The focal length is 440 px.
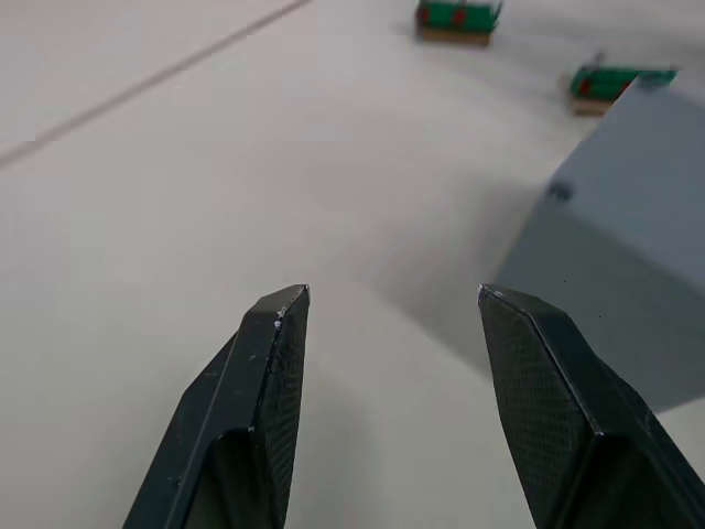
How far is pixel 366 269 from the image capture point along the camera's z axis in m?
0.160

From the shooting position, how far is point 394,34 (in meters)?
0.251

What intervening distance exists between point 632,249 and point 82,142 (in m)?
0.222

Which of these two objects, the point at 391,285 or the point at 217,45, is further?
the point at 217,45

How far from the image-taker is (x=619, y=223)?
10.4cm

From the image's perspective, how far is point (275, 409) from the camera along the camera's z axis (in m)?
0.065

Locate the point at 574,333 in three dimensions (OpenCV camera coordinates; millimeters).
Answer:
(35, 11, 68)

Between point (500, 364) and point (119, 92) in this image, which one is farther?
point (119, 92)

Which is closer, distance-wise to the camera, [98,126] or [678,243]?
[678,243]

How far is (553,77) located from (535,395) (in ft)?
0.713

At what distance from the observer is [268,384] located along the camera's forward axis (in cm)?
6.2

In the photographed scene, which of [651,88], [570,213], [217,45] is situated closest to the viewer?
[570,213]

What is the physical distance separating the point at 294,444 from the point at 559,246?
0.083m

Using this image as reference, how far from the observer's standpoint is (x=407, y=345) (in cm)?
13.8

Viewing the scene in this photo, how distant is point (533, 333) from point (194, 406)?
5.3cm

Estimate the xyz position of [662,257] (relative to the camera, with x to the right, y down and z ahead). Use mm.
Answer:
(71, -1, 99)

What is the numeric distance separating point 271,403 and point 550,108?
0.215 metres

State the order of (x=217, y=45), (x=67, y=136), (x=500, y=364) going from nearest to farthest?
(x=500, y=364) < (x=67, y=136) < (x=217, y=45)

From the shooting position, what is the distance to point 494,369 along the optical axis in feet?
0.297

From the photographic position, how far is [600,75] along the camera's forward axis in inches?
8.30

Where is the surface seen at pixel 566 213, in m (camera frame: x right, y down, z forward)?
(0.053, -0.012, 0.107)

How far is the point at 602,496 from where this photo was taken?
2.29 inches
